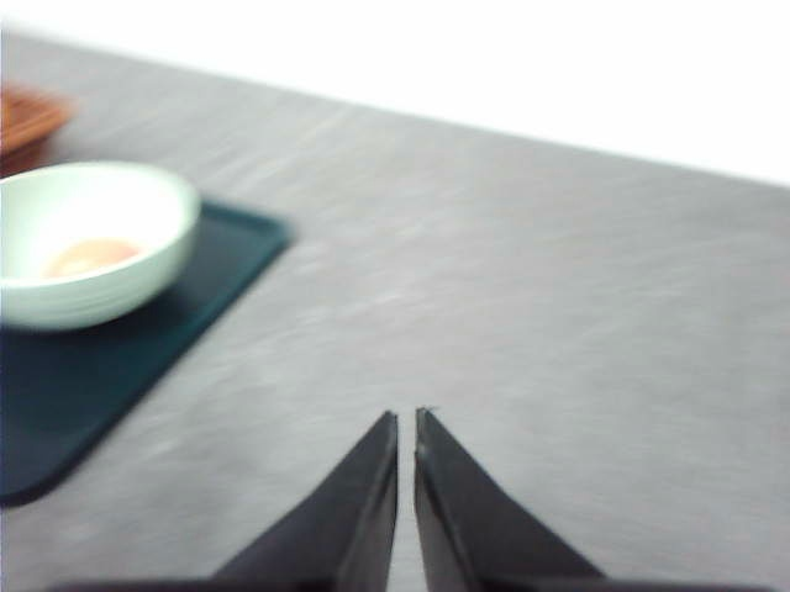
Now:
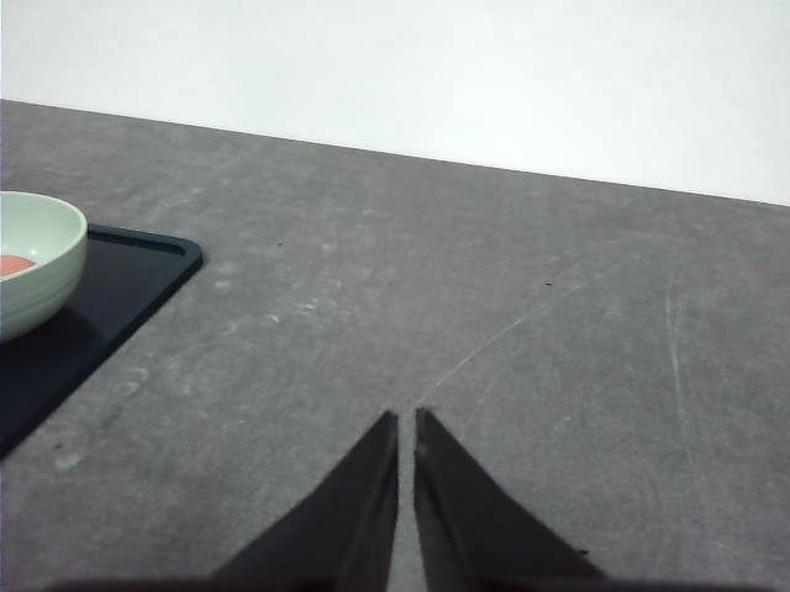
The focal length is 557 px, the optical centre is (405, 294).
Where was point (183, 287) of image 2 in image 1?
[270, 269]
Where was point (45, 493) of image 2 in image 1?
[145, 475]
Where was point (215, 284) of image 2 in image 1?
[301, 266]
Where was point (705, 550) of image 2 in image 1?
out of view
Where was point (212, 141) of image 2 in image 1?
[299, 104]
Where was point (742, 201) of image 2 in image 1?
out of view
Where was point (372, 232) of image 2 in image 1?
[454, 217]
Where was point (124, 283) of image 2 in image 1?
[216, 260]
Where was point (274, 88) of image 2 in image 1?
[364, 51]
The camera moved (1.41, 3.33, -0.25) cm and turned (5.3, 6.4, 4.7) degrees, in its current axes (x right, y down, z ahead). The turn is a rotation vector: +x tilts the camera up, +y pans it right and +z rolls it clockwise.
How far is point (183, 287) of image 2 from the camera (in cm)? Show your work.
In image 1: (270, 269)
Lens distortion: small
Corrected for the turn = (270, 269) rotated by (-5.3, -6.4, -4.7) degrees = (202, 335)
Disparity in y = 335 - 287 = 48 px
Pixels from centre = 335 - 294 = 41 px
Depth = (focal length * move down - pixels from centre * move ahead) / disparity = (557 * 3.33 - 41 * (-0.25)) / 48 = (1854.81 - (-10.25)) / 48 = 1865.06 / 48 = 38.9 cm
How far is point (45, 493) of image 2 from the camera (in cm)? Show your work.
In image 1: (145, 475)
Lens distortion: small
Corrected for the turn = (145, 475) rotated by (-5.3, -6.4, -4.7) degrees = (73, 573)
Disparity in y = 573 - 493 = 80 px
Pixels from centre = 573 - 294 = 279 px
Depth = (focal length * move down - pixels from centre * move ahead) / disparity = (557 * 3.33 - 279 * (-0.25)) / 80 = (1854.81 - (-69.75)) / 80 = 1924.56 / 80 = 24.1 cm
